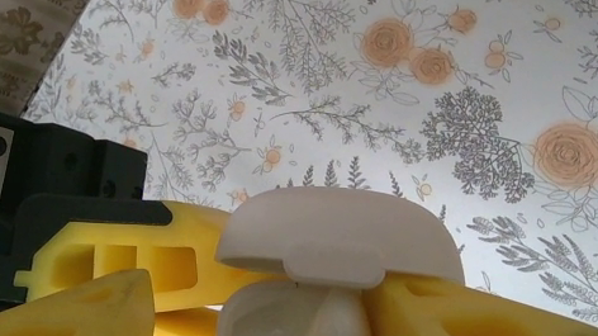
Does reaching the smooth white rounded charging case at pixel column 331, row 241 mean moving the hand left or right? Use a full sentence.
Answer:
Measured against the claw, the smooth white rounded charging case at pixel column 331, row 241 lies right.
